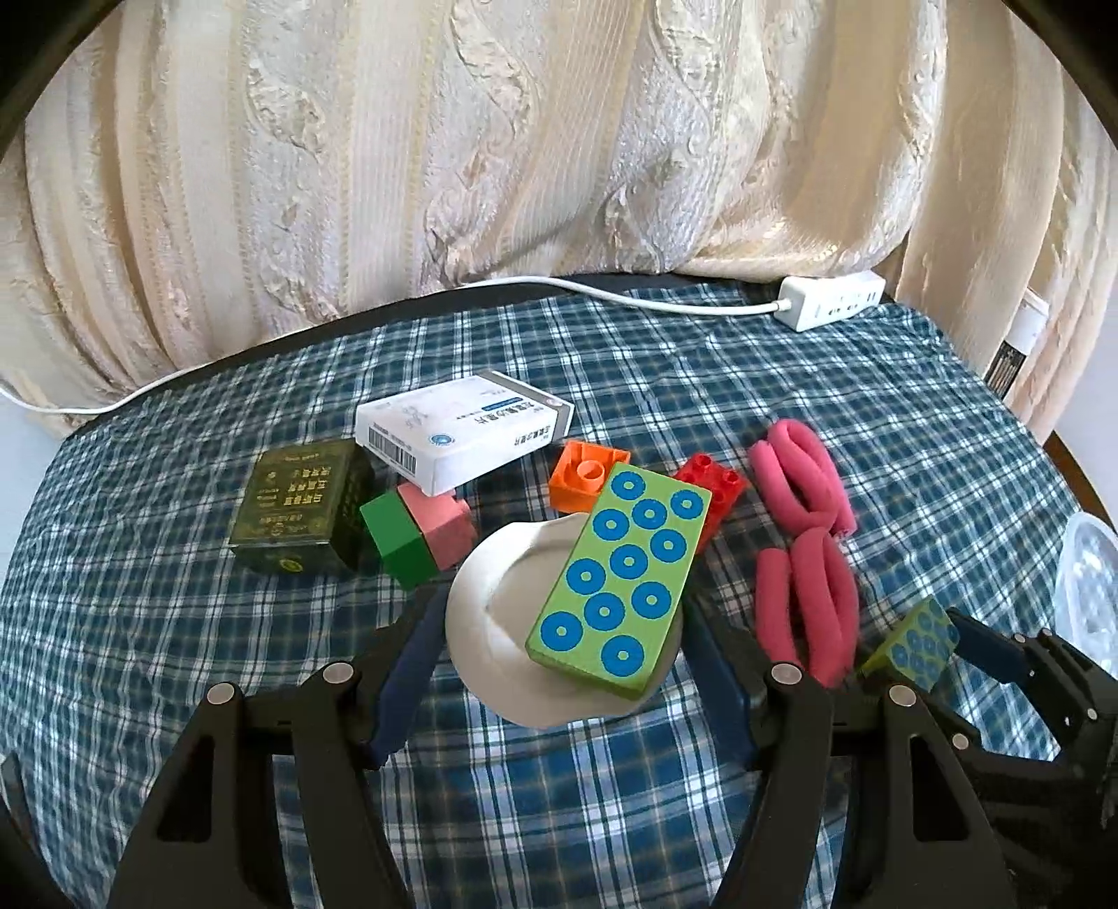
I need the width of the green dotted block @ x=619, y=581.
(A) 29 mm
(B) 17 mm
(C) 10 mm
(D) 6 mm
A
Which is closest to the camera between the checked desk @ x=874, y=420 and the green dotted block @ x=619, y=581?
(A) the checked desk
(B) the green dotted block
B
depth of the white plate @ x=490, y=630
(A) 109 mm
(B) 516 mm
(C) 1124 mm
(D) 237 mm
A
